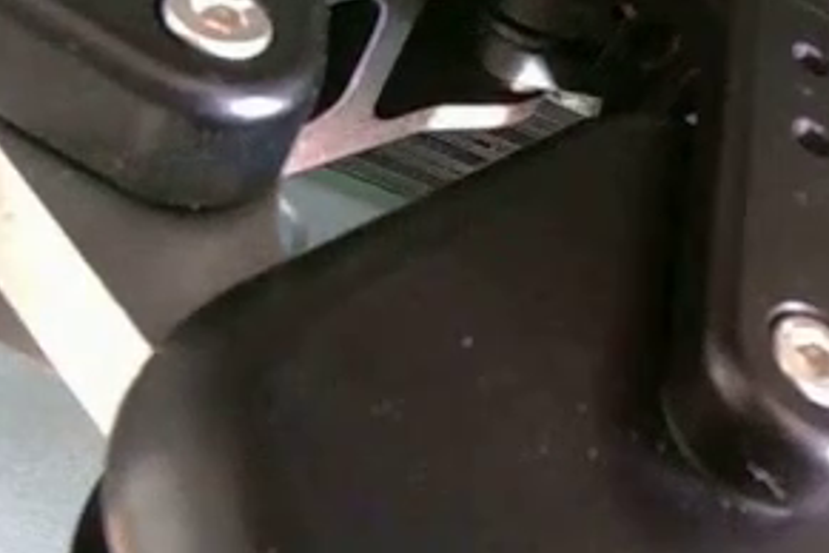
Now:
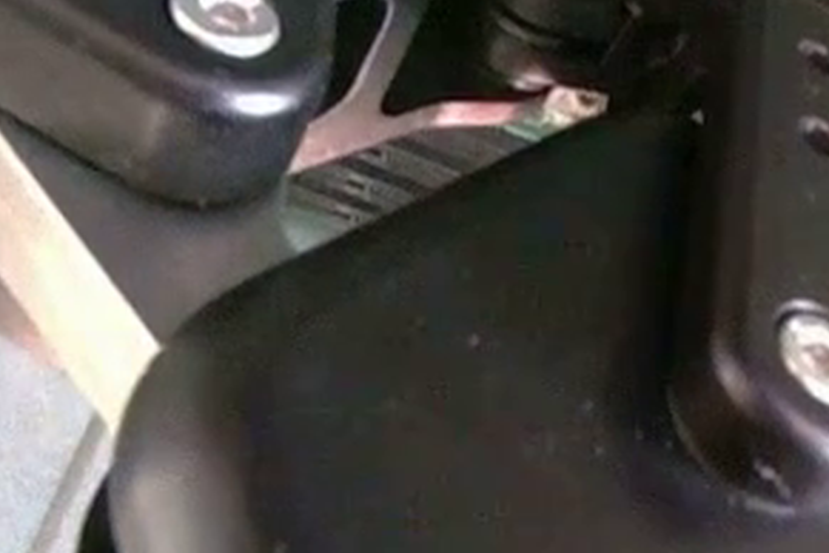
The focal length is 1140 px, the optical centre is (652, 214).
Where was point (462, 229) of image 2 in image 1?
on the gripper
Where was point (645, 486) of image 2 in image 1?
on the gripper
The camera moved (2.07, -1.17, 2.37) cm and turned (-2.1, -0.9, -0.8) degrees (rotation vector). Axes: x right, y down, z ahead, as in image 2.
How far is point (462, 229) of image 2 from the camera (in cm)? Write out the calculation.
In image 1: it moves with the camera, so can't triangulate
Depth by eye ≈ 7.1 cm
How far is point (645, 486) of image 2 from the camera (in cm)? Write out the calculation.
In image 1: it moves with the camera, so can't triangulate
Depth by eye ≈ 6.1 cm
